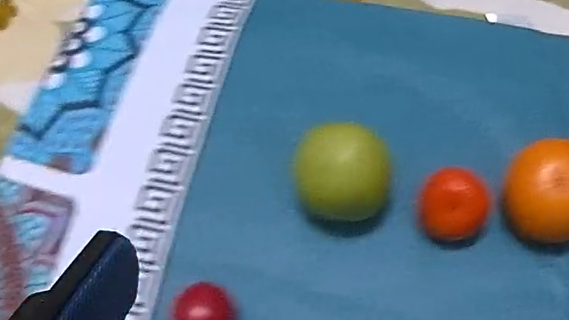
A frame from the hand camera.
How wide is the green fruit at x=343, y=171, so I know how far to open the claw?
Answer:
Around 1.9 inches
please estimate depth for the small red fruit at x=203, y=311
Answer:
Around 8.9 inches
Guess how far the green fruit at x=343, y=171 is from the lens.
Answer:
Around 10.0 inches
